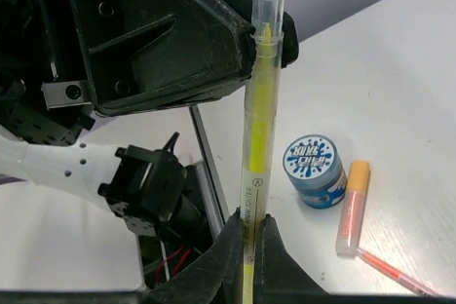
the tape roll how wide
Roughly 6.0 cm
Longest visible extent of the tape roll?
Roughly 9.0 cm
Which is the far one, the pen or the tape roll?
The tape roll
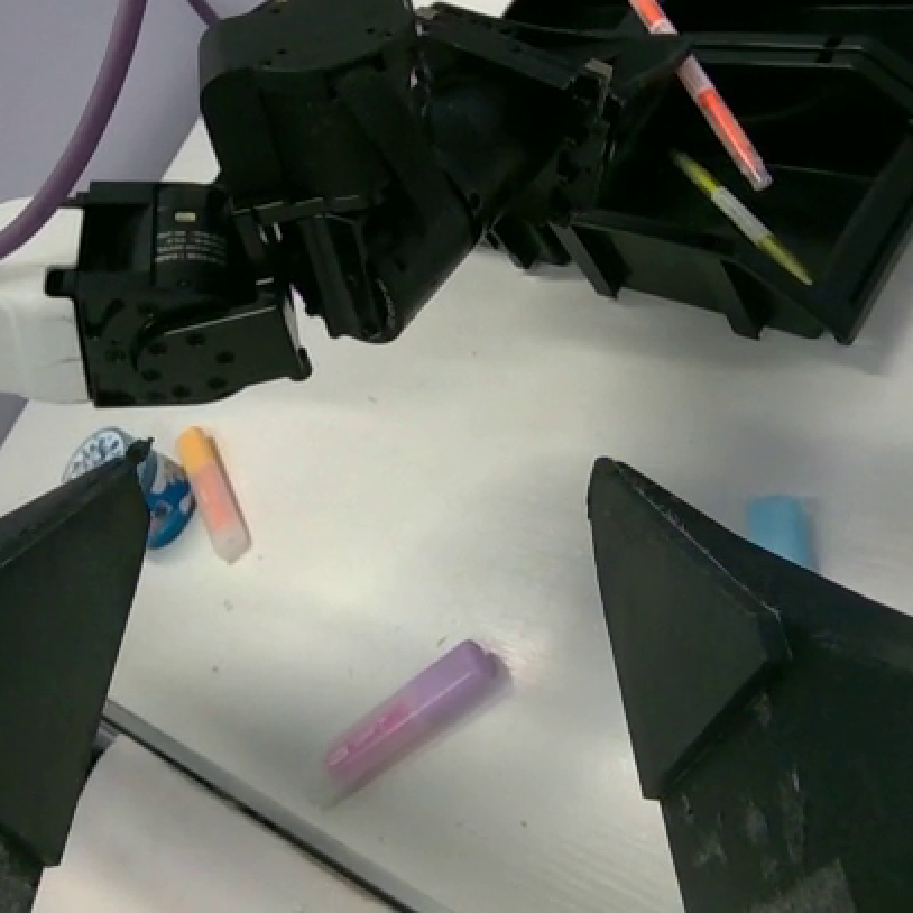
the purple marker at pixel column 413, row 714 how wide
Roughly 2.8 cm
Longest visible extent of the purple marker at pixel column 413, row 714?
Roughly 10.6 cm
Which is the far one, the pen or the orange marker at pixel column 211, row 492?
The orange marker
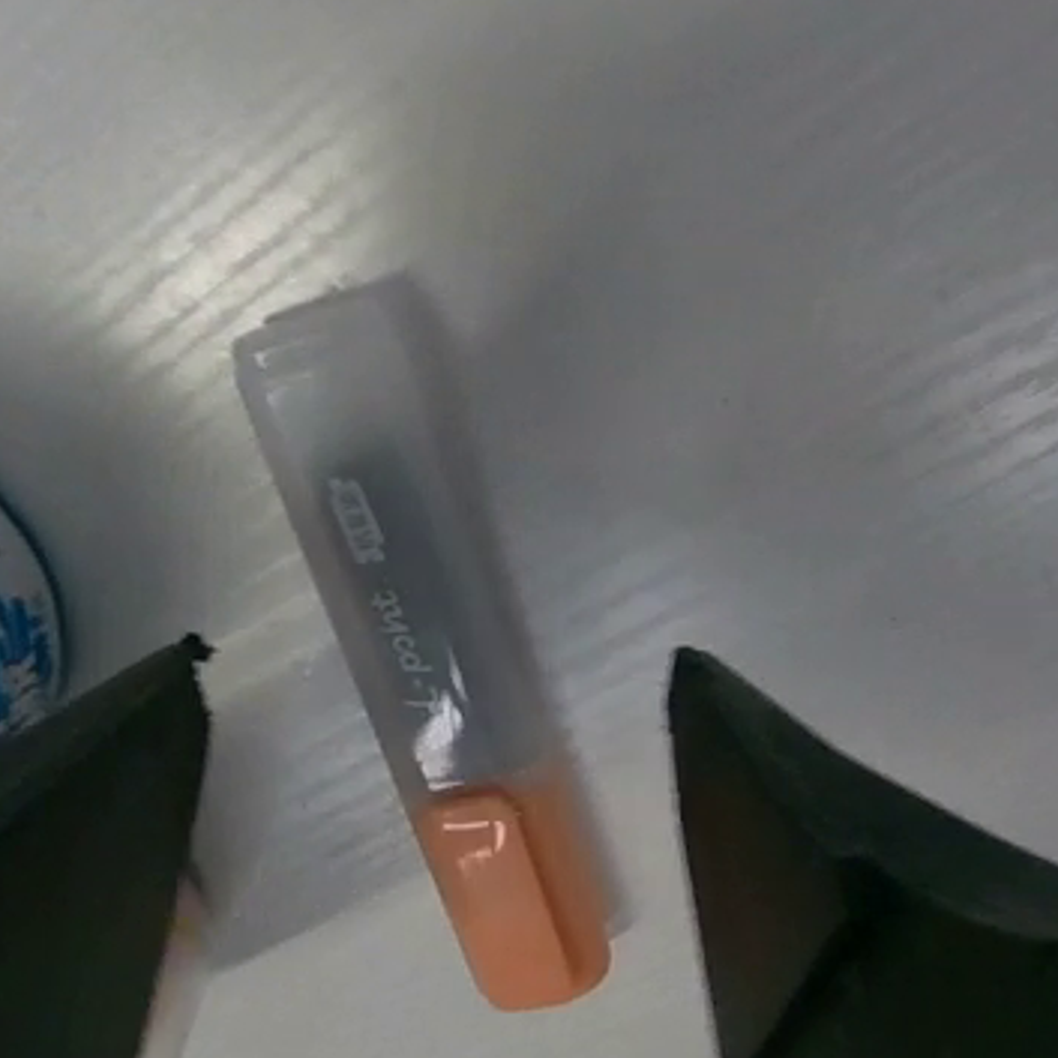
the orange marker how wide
Roughly 2.7 cm
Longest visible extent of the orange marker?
Roughly 11.6 cm
